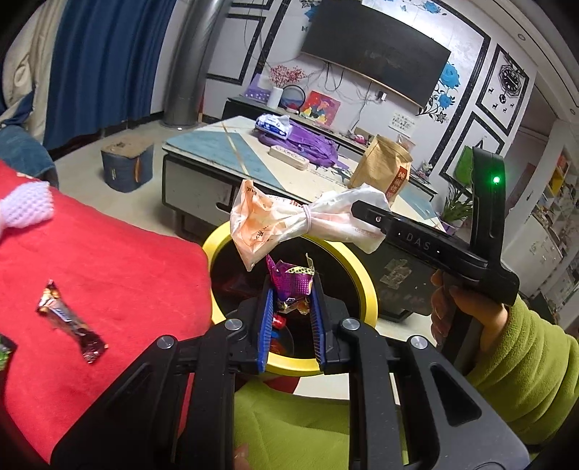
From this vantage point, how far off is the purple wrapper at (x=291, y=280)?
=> approx. 4.2 inches
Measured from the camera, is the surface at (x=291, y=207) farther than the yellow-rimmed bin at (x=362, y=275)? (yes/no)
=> no
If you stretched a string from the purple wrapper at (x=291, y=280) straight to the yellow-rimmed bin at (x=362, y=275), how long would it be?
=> approx. 11.2 inches
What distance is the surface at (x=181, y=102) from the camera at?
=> approx. 68.5 inches
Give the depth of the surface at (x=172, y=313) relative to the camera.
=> approx. 5.8 inches
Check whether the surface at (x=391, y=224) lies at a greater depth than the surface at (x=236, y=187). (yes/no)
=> no
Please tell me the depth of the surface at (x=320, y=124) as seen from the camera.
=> approx. 68.1 inches
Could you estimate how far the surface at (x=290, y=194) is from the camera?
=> approx. 26.1 inches
